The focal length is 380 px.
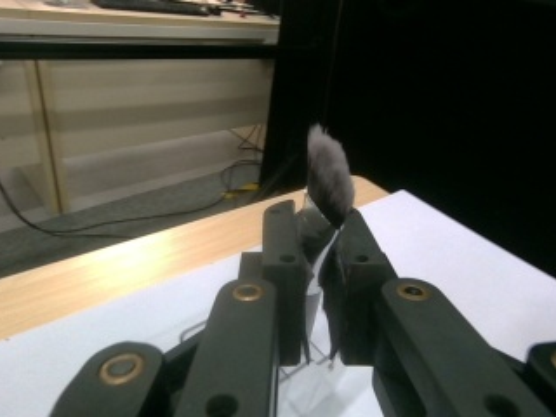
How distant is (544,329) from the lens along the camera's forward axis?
448mm

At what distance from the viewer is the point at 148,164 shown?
1868 mm

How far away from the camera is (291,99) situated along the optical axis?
1.440 m

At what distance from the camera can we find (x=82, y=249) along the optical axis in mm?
1362

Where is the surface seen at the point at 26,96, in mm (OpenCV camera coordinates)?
(-785, -350, 1160)

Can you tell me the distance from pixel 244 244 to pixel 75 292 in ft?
0.681

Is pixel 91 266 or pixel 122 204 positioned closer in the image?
pixel 91 266

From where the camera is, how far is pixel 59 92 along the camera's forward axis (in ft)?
4.041

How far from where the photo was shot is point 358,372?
35.0 cm

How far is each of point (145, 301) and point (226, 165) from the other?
70.46 inches

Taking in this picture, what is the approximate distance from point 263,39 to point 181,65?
0.400 metres

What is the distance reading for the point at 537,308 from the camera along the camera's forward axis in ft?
1.561

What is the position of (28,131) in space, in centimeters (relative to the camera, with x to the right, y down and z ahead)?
(-81.6, -25.3, 121.5)

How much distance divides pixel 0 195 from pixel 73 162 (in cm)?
33.1

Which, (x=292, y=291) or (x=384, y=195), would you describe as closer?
(x=292, y=291)

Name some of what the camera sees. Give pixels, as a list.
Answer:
- makeup brush (329,176)

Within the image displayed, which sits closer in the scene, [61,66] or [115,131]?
[61,66]

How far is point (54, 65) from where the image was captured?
46.48 inches
